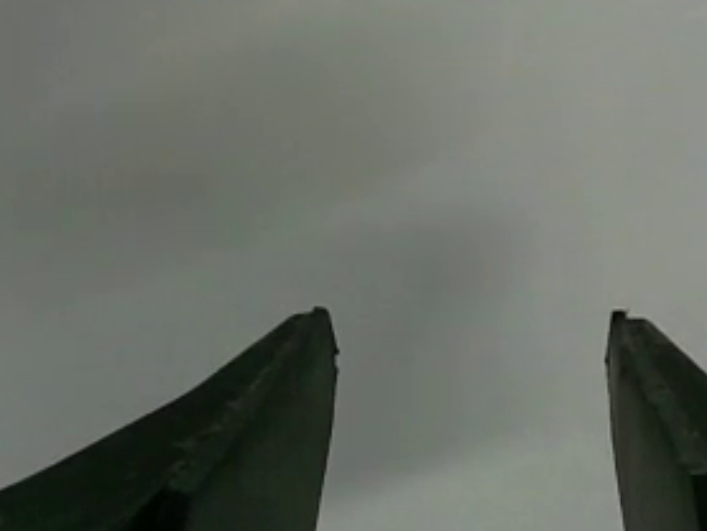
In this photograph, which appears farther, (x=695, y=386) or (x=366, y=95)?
(x=366, y=95)

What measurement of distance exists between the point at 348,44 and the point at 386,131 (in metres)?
0.017

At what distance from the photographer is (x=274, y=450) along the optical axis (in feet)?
0.380

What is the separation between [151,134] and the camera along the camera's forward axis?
0.191 meters

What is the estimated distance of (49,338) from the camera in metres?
0.211

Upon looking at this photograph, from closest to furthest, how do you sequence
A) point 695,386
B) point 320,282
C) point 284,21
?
point 695,386, point 284,21, point 320,282

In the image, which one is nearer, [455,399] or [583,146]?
[583,146]

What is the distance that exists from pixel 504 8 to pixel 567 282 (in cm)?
5.6

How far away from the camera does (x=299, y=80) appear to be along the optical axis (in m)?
0.184

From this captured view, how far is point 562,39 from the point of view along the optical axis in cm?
17.5

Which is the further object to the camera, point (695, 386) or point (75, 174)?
point (75, 174)

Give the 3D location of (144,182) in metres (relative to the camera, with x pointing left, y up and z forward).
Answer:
(0.038, 0.016, 0.195)

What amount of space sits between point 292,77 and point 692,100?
0.074 metres

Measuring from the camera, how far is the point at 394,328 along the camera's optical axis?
0.204 metres

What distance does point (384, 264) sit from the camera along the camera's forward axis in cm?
19.8

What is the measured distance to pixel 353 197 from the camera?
0.192m

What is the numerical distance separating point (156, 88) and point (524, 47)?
0.219ft

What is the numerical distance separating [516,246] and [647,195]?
2.7 cm

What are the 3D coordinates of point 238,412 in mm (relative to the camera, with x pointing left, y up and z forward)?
(11, -15, 107)

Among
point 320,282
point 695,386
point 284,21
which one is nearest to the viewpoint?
point 695,386

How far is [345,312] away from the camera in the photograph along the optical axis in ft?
0.667

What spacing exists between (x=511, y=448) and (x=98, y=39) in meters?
0.116

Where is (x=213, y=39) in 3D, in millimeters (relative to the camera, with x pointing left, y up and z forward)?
(25, 40, 182)
